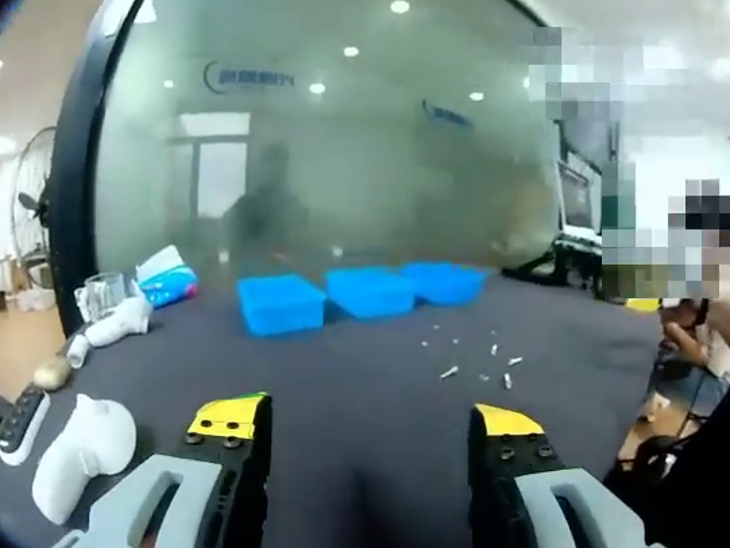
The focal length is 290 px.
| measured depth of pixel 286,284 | 53cm |
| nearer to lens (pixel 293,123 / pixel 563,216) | pixel 293,123 |
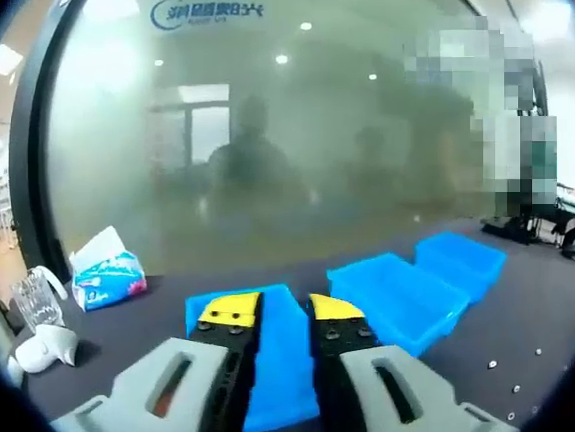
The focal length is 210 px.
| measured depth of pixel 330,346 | 6cm |
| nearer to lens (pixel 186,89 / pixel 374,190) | pixel 186,89 |
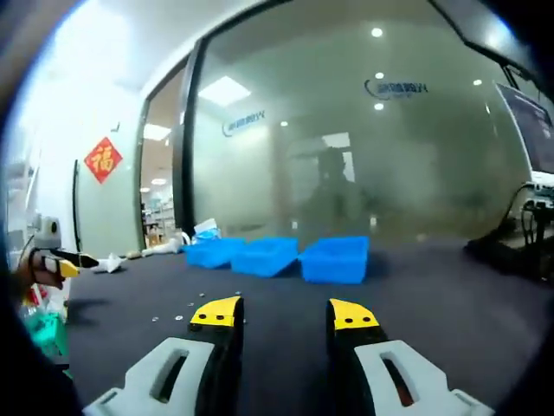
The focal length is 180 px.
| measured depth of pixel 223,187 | 81cm |
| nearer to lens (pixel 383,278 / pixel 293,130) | pixel 383,278 |
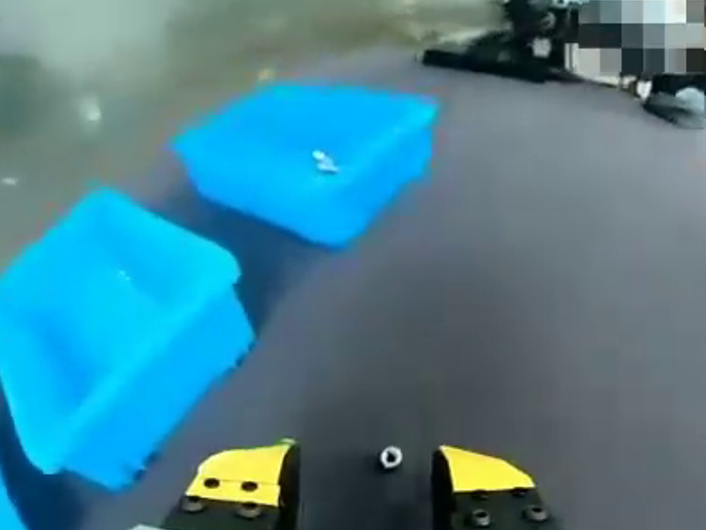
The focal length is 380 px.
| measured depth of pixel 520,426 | 13cm |
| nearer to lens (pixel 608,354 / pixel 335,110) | pixel 608,354 |
